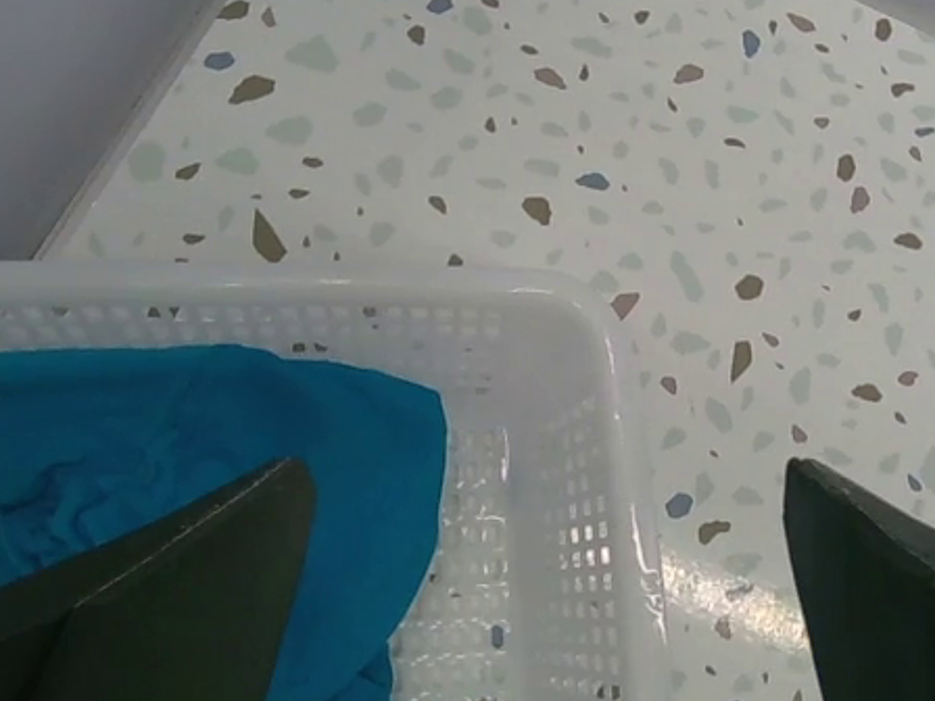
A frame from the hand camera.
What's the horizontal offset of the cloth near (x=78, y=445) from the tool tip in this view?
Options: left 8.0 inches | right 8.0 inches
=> left 8.0 inches
